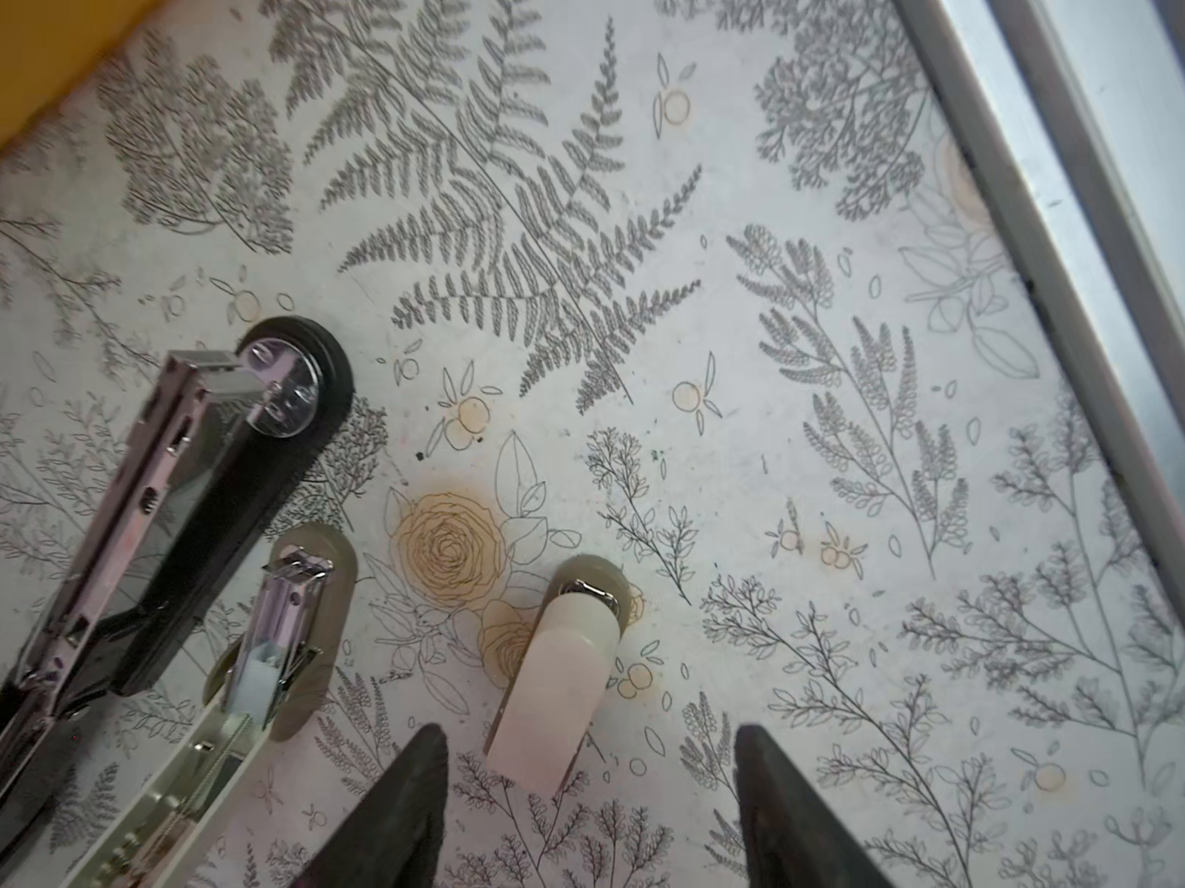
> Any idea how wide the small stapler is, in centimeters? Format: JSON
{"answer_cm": 2.2}
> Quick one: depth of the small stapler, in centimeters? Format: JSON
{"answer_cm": 12.6}
